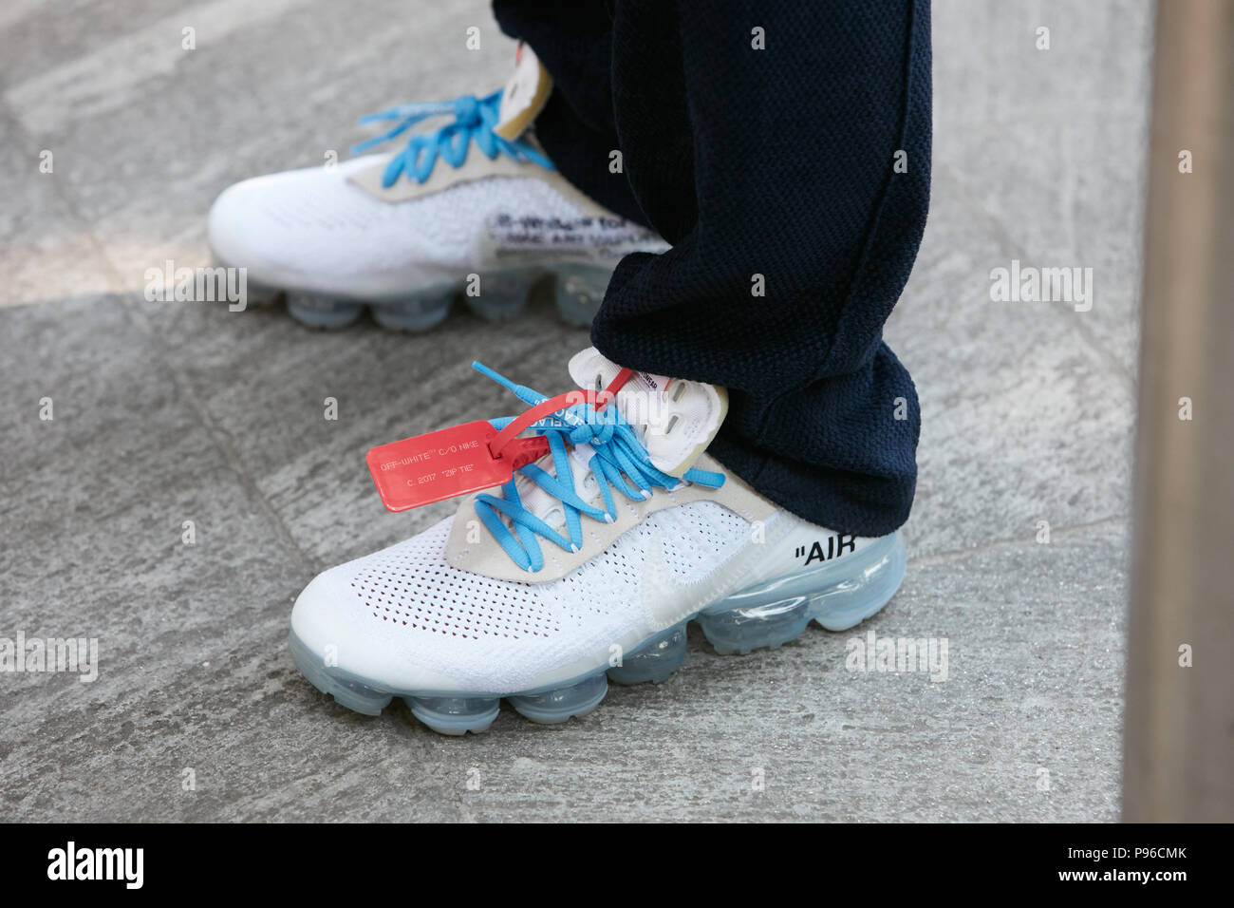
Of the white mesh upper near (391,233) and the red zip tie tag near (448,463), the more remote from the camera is the white mesh upper.
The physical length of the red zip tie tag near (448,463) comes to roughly 3.1 inches.
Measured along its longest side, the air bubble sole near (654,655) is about 10.7 inches.
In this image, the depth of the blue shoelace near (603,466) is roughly 34.8 inches.
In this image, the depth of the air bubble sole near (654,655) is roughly 36.0 inches.
